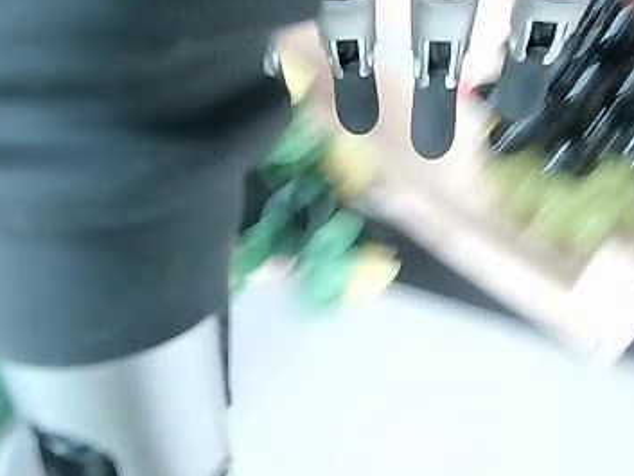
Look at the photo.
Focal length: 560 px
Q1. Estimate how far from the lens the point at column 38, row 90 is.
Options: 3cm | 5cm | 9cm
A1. 5cm

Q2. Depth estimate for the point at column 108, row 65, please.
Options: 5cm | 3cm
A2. 5cm

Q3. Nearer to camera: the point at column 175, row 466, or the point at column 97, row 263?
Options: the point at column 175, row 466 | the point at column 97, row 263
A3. the point at column 97, row 263

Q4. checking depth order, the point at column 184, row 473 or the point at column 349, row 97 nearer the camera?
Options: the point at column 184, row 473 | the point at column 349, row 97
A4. the point at column 184, row 473

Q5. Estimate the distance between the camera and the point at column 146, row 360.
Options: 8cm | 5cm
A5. 8cm

